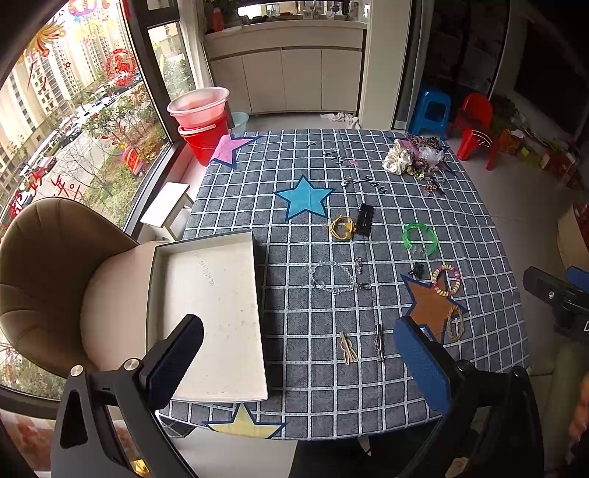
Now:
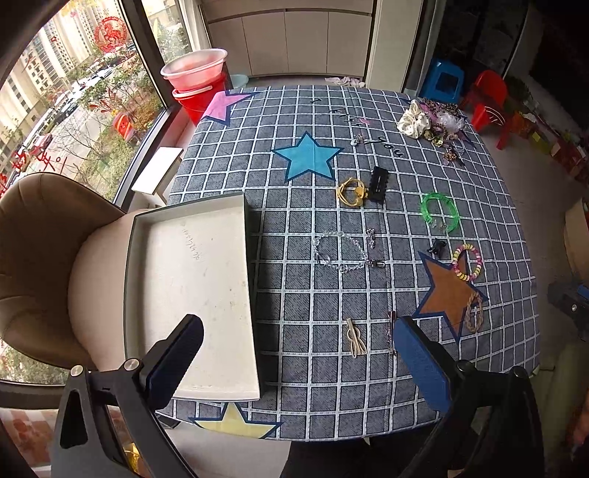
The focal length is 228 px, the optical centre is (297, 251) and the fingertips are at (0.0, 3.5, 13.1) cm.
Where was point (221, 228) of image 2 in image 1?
[233, 259]
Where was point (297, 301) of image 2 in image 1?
[298, 319]
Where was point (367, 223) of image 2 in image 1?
[355, 253]
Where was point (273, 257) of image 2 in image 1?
[277, 284]
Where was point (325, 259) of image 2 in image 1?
[320, 284]
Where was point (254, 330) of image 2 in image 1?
[263, 343]
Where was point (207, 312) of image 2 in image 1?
[221, 331]
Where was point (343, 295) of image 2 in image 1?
[336, 313]
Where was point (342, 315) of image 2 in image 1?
[336, 329]
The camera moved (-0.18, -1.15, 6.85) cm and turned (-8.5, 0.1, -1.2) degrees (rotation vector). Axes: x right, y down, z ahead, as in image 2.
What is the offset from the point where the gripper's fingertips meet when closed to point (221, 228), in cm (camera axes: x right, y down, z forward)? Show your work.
In image 1: (233, 259)
Lens distortion: too large to triangulate
Depth ~ 34.3 cm
Right of the camera ~ -11.9 cm
Down from the camera ~ -3.7 cm
From the fingertips = (right, down, depth) - fingertips = (-11.9, -3.7, 34.3) - (0.0, 3.5, 13.1) = (-11.9, -7.2, 21.2) cm
Is that point where the fingertips would close? no
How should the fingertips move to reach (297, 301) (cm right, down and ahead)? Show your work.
In image 1: (298, 319)
Lens distortion: too large to triangulate
Depth ~ 30.4 cm
Right of the camera ~ 0.1 cm
Down from the camera ~ 6.8 cm
From the fingertips = (right, down, depth) - fingertips = (0.1, 6.8, 30.4) - (0.0, 3.5, 13.1) = (0.1, 3.3, 17.3) cm
Is that point where the fingertips would close? no
